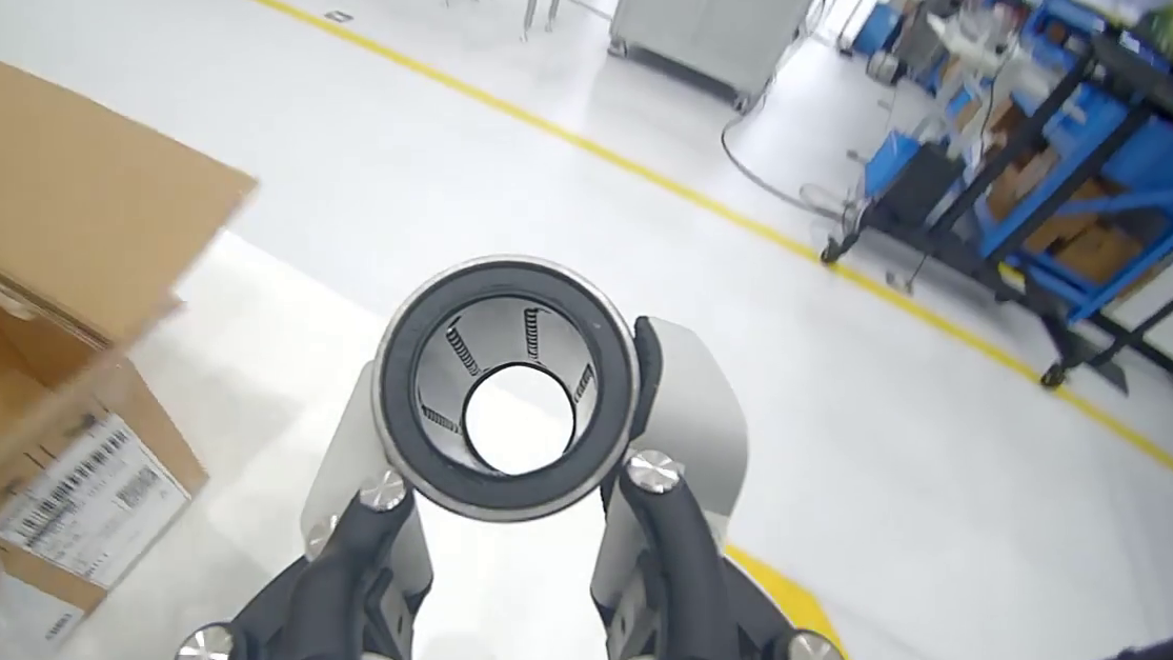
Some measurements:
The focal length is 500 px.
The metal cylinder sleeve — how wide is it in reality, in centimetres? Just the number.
4.8
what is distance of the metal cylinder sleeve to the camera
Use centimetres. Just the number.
10.4
